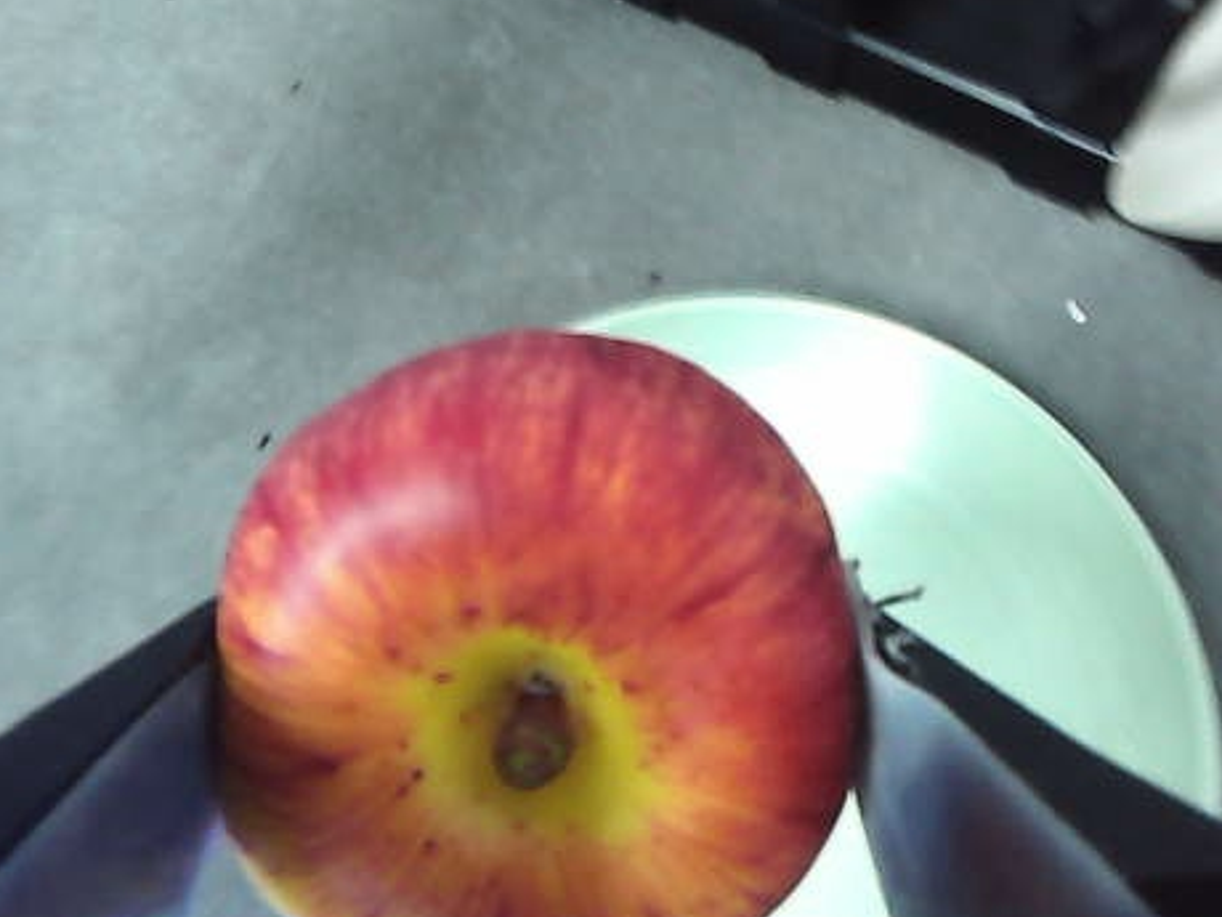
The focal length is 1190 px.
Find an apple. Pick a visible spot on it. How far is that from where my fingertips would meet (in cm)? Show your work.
Where the fingertips would meet: pixel (543, 631), depth: about 13.4 cm
Apple: pixel (537, 695), depth: about 11.3 cm
Forward = object depth - fingertip depth = 11.3 - 13.4 = -2.1 cm
Right of the fingertips: about 0.0 cm
Down from the fingertips: about 0.2 cm
Distance = sqrt(forward^2 + right^2 + down^2) = sqrt((-2.1)^2 + 0.0^2 + 0.2^2) = 2.1 cm
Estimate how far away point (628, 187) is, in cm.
34.7
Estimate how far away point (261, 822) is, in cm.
11.3
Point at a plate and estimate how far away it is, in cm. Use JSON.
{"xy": [962, 495], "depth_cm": 28.1}
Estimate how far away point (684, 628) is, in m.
0.107
